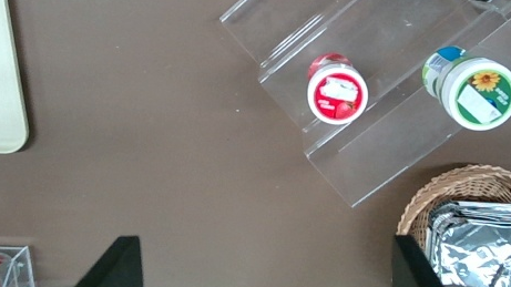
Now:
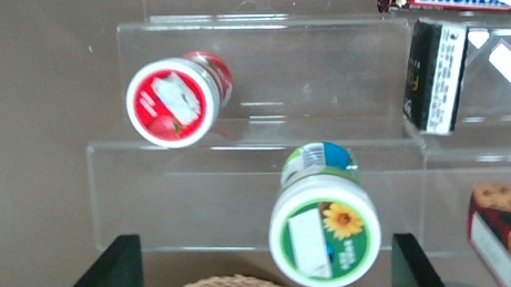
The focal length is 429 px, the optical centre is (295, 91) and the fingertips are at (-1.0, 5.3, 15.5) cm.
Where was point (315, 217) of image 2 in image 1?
[470, 89]
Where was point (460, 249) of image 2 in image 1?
out of view
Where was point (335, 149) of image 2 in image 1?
[445, 50]
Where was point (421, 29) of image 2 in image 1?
out of view
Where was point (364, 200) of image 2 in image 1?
[487, 61]
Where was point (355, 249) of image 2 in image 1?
[504, 90]
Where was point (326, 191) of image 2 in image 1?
[465, 72]
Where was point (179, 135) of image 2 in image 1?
[354, 109]
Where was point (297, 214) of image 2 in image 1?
[459, 95]
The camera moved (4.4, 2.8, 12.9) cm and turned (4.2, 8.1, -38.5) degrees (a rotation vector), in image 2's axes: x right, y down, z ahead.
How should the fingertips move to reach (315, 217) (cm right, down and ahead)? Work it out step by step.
Match in image 1: (470, 89)
Lens distortion: small
Without the rotation = (470, 89) rotated by (-4.2, -8.1, 38.5) degrees = (363, 205)
Shift in x = 363 − 315 = 48 px
Pixels from centre = 363 − 295 = 68 px
Depth = (focal length × move right − pixels from centre × move ahead) / shift = (429 × 4.4 − 68 × 12.9) / 48 = (1887.6 − 877.2) / 48 = 1010.4 / 48 = 21.1 cm
Right of the camera = (x − centre x) × depth / focal length = (315 − 295) × 21.1 / 429 = 1.0 cm
Down from the camera = (y − centre y) × depth / focal length = (217 − 91) × 21.1 / 429 = 6.2 cm
Offset = (right, down, depth) − fingertips = (1.0, 6.2, 21.1) − (-1.0, 5.3, 15.5) = (2.0, 0.9, 5.6) cm
If I closed now, would that point be between the fingertips? no
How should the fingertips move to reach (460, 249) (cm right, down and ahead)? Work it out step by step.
Match in image 1: out of view, so can't triangulate
Depth by eye ≈ 30.0 cm
Right of the camera ≈ 11.7 cm
Down from the camera ≈ 11.2 cm
Offset = (right, down, depth) − fingertips = (11.7, 11.2, 30.0) − (-1.0, 5.3, 15.5) = (12.7, 5.9, 14.5) cm
If I closed now, would that point be between the fingertips? no
